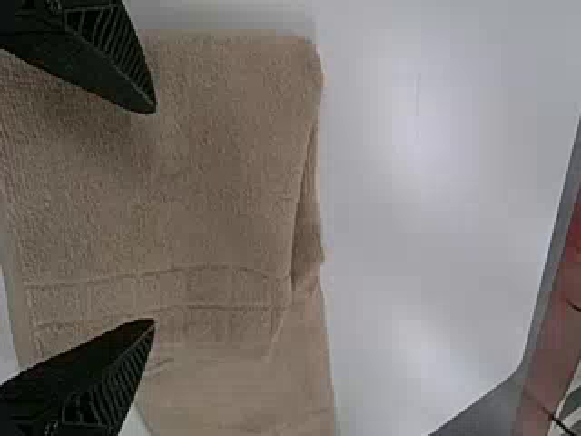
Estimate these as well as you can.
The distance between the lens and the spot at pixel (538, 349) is 314.0 centimetres.
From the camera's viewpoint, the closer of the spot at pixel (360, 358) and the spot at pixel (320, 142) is the spot at pixel (320, 142).
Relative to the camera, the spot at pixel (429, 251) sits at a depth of 38.7 centimetres.
